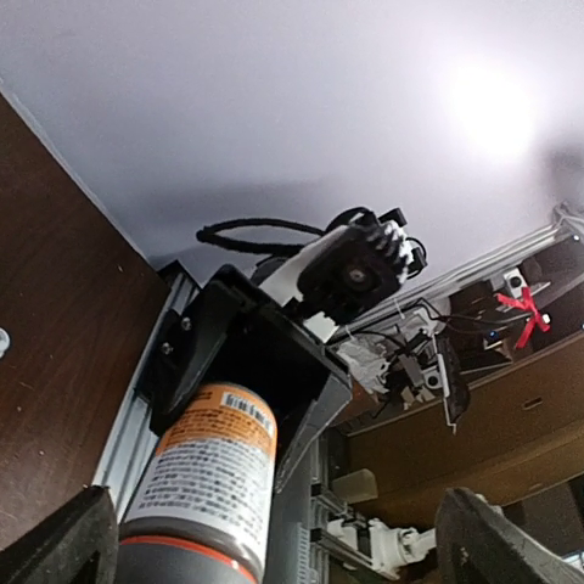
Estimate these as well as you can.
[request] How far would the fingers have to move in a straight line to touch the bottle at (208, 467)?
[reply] Around 1.6 in to the bottle at (208, 467).
